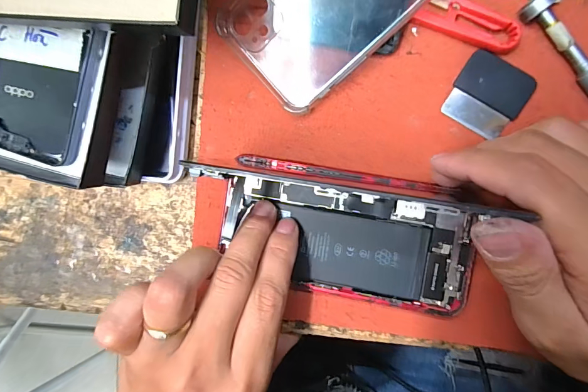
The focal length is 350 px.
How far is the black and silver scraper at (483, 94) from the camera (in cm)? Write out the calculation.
Opposite edges: (508, 62), (468, 129)
Actual span ≈ 4.5 cm
Span in pixels = √((508 - 468)² + (129 - 62)²) = 78 px
Depth = focal length · actual span / span in pixels = 350 · 4.5 / 78 = 20.2 cm
